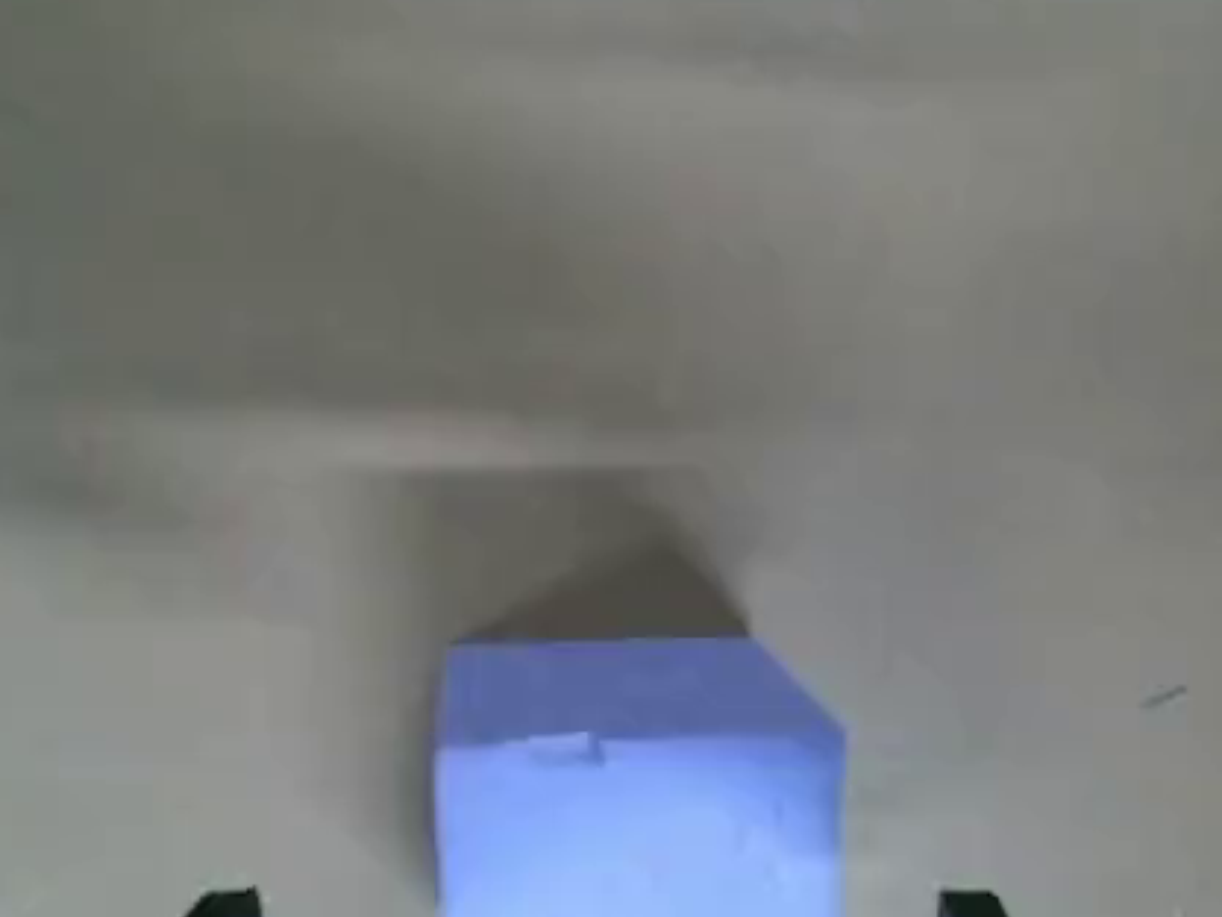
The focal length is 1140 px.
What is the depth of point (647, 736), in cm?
16.1
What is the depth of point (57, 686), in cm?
20.7
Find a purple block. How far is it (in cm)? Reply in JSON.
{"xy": [633, 880], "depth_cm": 16.0}
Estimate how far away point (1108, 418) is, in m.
0.231
